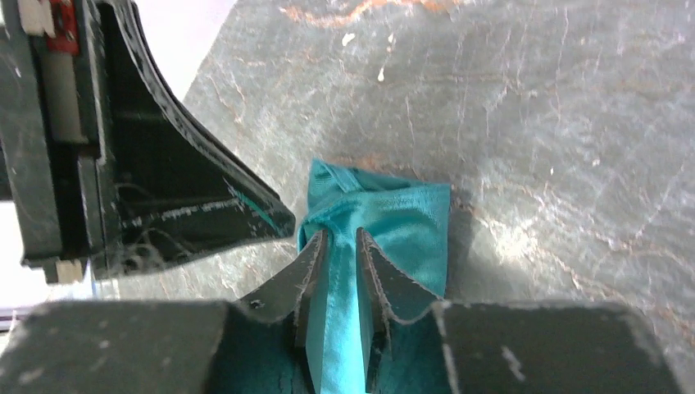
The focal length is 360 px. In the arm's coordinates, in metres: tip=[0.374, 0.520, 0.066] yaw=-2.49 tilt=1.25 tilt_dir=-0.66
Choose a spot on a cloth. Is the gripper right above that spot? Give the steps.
Cloth: pixel (392, 205)
Spot straight below the gripper: (401, 250)
Offset right in the picture ≈ 0.010 m (measured in the arm's xy plane; from this camera angle, the point appears left of the landing spot)
Offset up in the picture ≈ 0.018 m
Picture right, in the arm's axes = (cos(yaw), sin(yaw)) = (cos(-2.49), sin(-2.49)) = (-0.795, -0.606)
Picture up, in the arm's axes = (-sin(yaw), cos(yaw)) = (0.606, -0.795)
Move = offset right · picture right + offset up · picture up = 0.010 · (-0.795, -0.606) + 0.018 · (0.606, -0.795) = (0.003, -0.020) m
Goal = tip + move = (0.374, 0.520) + (0.003, -0.020) = (0.377, 0.500) m
Distance to move = √(0.003² + (-0.020)²) = 0.02022 m
Lined up (within 0.02 m)? 0.02022 ≥ 0.02, so no
